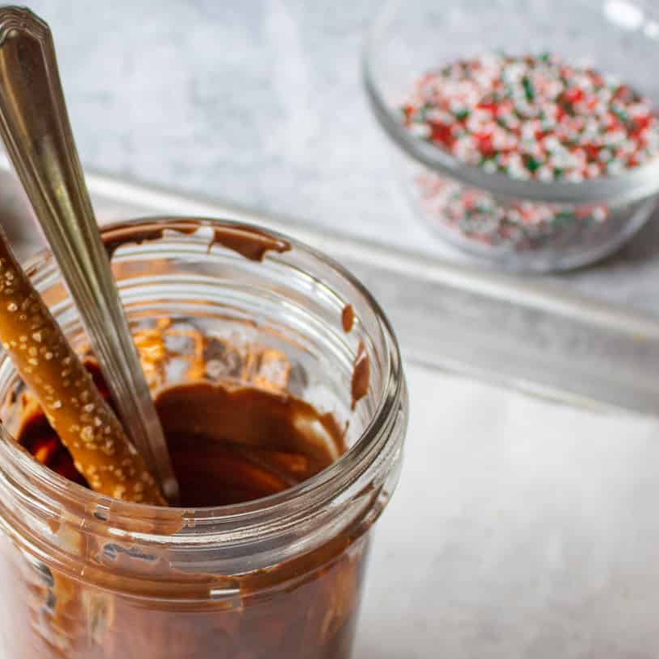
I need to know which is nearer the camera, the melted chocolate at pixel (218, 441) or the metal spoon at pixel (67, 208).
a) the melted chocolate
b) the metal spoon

b) the metal spoon

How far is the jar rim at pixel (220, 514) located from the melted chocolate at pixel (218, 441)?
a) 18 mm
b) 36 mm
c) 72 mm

c) 72 mm

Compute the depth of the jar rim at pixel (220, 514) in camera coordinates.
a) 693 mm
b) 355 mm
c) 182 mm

b) 355 mm

